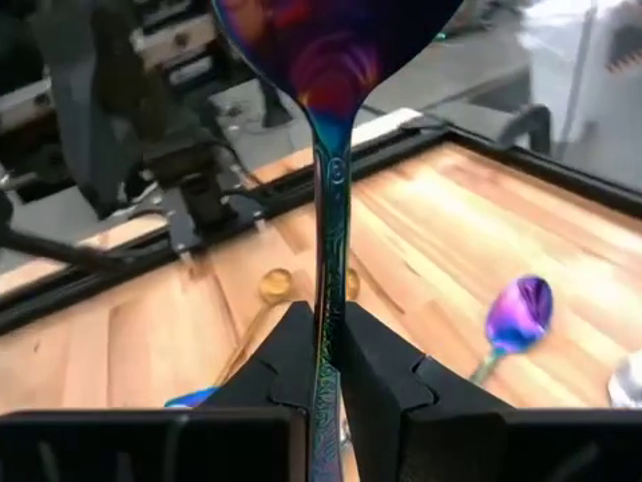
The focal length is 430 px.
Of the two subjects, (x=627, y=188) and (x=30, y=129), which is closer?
(x=30, y=129)

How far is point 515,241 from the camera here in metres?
0.45

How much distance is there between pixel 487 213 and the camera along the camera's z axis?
0.50m

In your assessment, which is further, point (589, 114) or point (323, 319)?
point (589, 114)

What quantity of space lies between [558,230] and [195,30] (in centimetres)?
39.8

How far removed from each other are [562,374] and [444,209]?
0.797ft

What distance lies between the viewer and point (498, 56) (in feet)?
12.12

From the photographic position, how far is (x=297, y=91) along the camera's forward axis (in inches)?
3.07

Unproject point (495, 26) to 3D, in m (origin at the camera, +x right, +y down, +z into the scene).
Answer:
(1.752, -2.167, 4.503)

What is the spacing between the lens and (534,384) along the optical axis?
1.041 feet

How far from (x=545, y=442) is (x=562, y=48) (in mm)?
2411

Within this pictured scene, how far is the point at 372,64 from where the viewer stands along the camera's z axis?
0.07 meters

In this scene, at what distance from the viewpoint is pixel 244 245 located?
55.9cm

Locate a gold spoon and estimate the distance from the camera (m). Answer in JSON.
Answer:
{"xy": [272, 284], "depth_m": 0.450}

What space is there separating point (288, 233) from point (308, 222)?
0.03 m

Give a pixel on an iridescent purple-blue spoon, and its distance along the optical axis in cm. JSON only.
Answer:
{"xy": [320, 54], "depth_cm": 7.4}

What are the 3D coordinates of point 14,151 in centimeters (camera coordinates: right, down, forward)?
(-13.2, -3.8, 17.6)

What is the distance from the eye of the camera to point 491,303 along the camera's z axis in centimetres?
38.8
